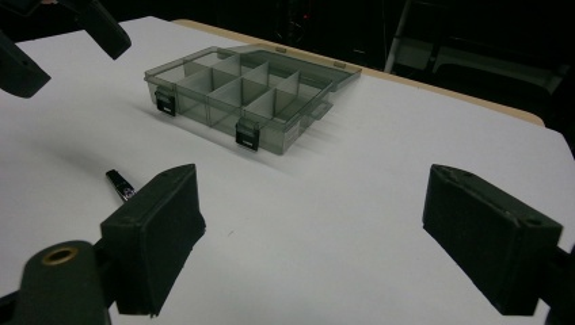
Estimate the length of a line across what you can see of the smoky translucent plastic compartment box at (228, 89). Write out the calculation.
Real size ≈ 22.1 cm
Opposite edges: (147, 70), (324, 112)
Size in pixels = √((324 − 147)² + (112 − 70)²) = 182 px
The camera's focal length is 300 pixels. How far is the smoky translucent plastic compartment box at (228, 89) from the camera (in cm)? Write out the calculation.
Distance from the camera = focal length × real size ÷ size in pixels = 300 × 22.1 ÷ 182 = 36.4 cm
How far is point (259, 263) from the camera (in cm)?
21.4
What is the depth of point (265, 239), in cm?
23.1
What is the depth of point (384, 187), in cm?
28.8
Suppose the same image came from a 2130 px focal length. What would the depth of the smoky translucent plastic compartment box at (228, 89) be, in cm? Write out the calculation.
Distance from the camera = focal length × real size ÷ size in pixels = 2130 × 22.1 ÷ 182 = 258.6 cm
